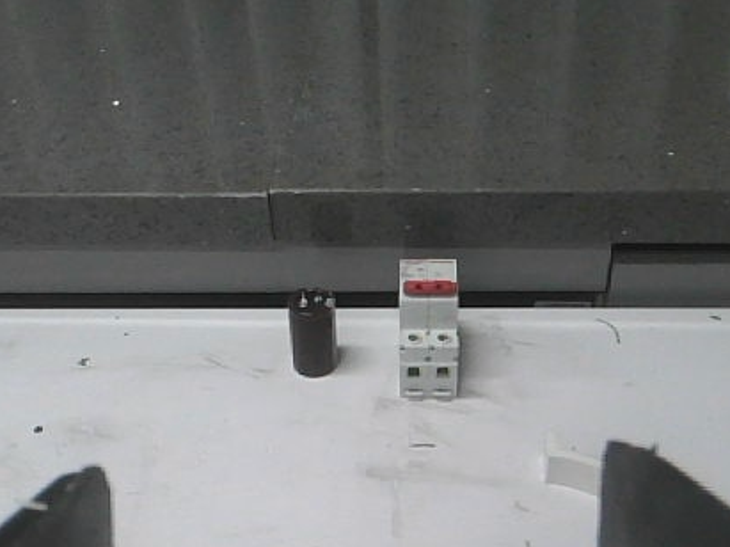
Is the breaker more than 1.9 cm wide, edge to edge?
yes
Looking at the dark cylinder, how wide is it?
2.8 cm
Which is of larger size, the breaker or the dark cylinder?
the breaker
